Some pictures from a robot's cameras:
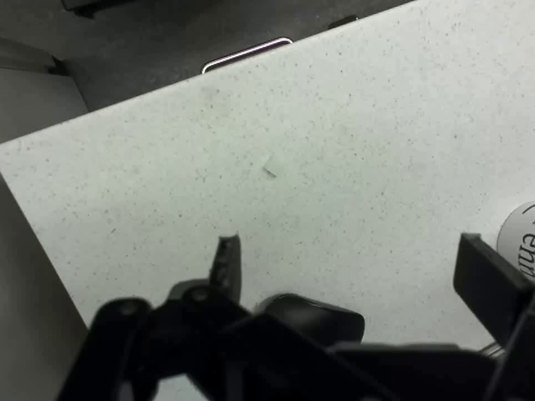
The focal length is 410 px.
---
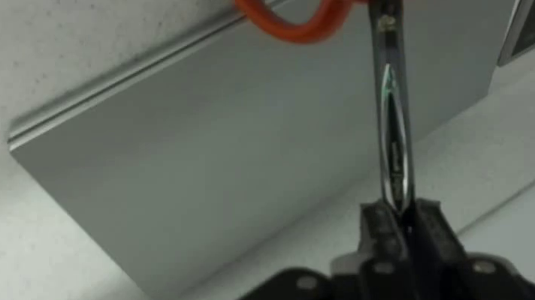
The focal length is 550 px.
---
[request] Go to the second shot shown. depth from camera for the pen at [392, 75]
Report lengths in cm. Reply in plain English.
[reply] In camera coordinates, the pen at [392, 75] has a depth of 17.2 cm.
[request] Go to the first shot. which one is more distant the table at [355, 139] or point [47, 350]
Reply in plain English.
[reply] Between the table at [355, 139] and point [47, 350], the greater distance from the camera belongs to point [47, 350].
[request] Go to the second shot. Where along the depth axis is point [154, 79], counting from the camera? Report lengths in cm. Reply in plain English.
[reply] Point [154, 79] appears at a camera distance of 28.7 cm.
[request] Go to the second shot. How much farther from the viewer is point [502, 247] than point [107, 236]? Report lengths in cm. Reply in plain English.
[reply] The additional distance from the camera to point [502, 247], beyond point [107, 236], is 12.6 cm.
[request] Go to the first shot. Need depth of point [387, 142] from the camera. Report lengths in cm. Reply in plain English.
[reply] The camera sees point [387, 142] at a depth of 37.5 cm.
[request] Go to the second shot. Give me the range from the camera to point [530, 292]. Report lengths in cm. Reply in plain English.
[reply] The depth of point [530, 292] is 11.6 cm.
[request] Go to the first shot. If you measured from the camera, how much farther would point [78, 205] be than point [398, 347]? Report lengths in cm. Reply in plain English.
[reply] Point [78, 205] is more remote from the camera than point [398, 347] by 22.7 cm.
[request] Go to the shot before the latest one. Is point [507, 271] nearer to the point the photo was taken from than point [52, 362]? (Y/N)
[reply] Y.
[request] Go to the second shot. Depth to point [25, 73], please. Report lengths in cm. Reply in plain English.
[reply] Point [25, 73] is at a depth of 26.6 cm.
